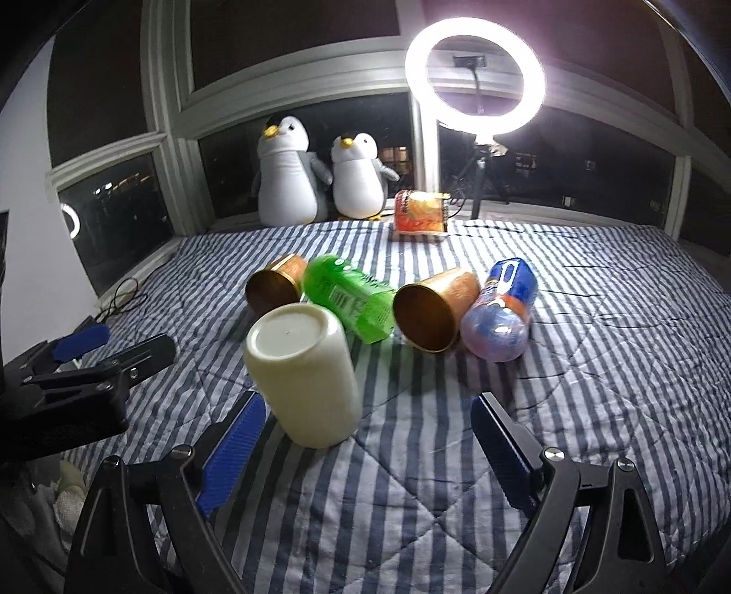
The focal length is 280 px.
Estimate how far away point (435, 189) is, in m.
0.639
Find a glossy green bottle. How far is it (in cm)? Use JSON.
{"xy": [352, 299], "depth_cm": 28.2}
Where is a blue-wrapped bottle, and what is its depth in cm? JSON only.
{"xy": [500, 315], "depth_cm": 23.5}
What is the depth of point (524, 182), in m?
0.604
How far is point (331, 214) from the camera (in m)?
0.668
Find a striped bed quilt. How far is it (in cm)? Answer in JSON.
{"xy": [594, 365], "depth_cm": 23.2}
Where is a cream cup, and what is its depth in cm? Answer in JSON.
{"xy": [303, 373], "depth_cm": 16.6}
